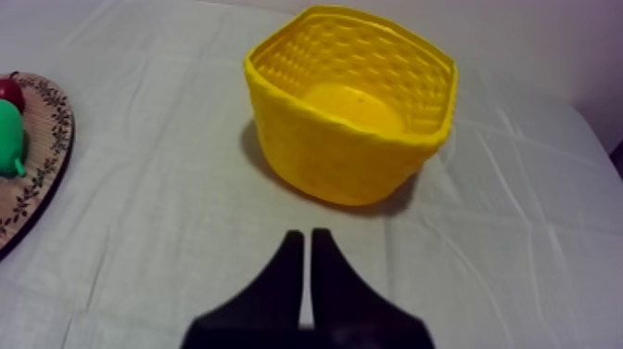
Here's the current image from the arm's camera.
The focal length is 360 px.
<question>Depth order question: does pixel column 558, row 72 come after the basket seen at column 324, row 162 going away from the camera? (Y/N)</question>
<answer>Y</answer>
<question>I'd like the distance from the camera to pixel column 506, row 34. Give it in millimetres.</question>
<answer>599 mm</answer>
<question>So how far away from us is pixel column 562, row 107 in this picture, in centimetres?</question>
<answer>64.4 cm</answer>
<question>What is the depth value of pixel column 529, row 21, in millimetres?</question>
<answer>572 mm</answer>
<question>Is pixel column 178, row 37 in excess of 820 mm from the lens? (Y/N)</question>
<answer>N</answer>
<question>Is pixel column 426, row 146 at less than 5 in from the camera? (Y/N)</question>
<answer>N</answer>
